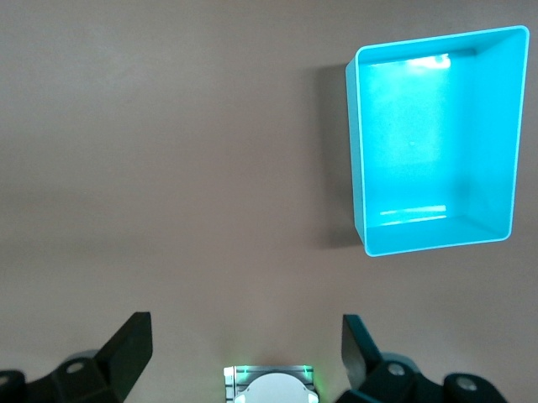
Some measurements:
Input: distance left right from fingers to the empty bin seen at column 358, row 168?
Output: Right 156mm
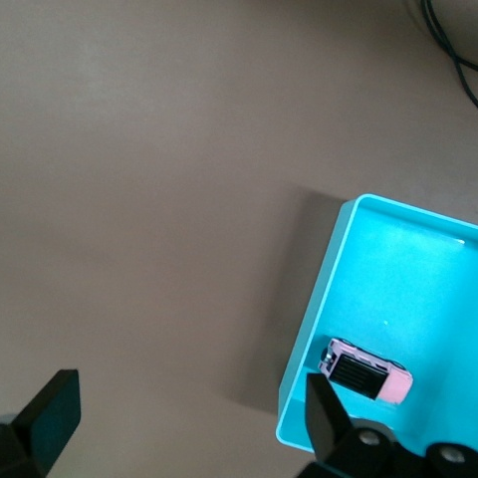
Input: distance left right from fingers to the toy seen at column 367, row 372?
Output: Right 210mm
